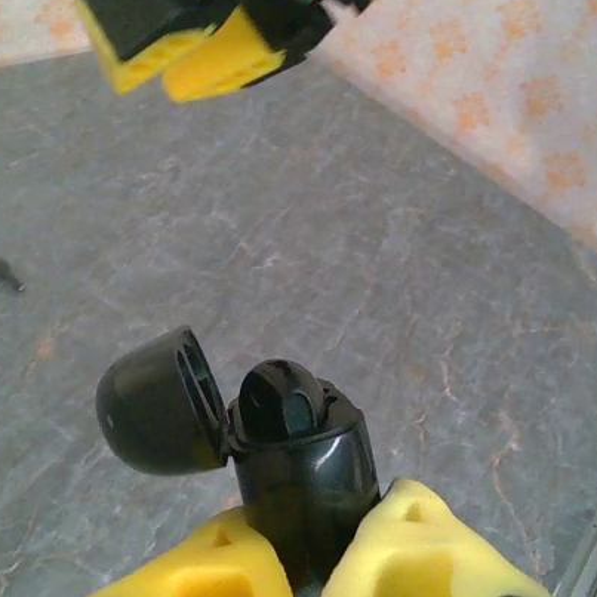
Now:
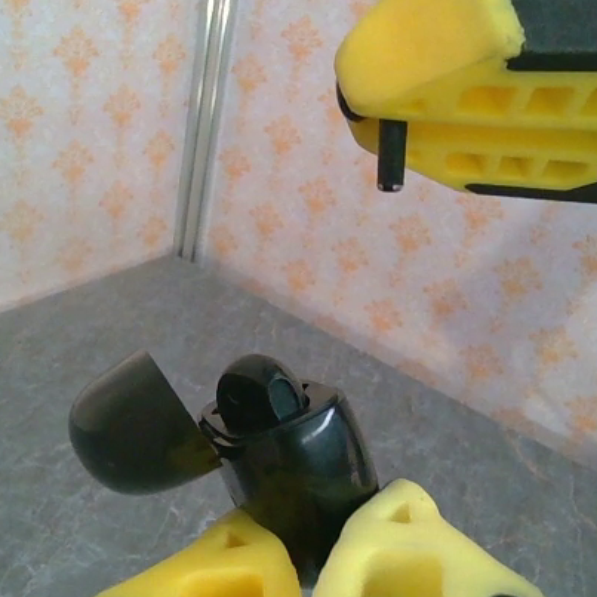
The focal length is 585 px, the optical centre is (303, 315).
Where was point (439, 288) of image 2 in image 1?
[537, 85]
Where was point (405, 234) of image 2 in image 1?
[513, 19]
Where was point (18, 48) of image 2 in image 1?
out of view
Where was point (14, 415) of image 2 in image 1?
[101, 142]
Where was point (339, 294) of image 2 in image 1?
[429, 84]
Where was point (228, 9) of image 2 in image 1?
out of view
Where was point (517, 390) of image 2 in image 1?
[595, 205]
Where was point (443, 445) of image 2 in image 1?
[508, 241]
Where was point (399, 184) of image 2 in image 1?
moved
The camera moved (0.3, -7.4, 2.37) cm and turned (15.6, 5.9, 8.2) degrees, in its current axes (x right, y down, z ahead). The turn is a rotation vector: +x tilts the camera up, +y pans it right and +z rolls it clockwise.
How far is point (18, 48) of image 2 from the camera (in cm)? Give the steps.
Match in image 1: out of view, so can't triangulate
Estimated depth ≈ 58.4 cm
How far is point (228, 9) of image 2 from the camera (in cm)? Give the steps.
Match in image 1: out of view, so can't triangulate
Estimated depth ≈ 76.3 cm
